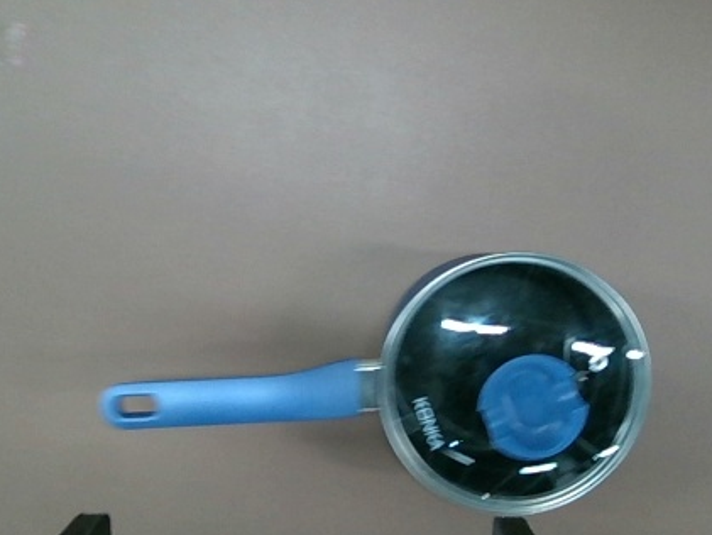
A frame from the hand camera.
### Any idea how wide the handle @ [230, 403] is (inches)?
1.1 inches

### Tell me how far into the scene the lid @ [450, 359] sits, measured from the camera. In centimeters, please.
41.3 centimeters

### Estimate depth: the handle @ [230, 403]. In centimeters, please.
41.4 centimeters

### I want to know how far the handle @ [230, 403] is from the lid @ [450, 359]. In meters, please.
0.141 meters

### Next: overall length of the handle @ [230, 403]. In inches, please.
6.9 inches

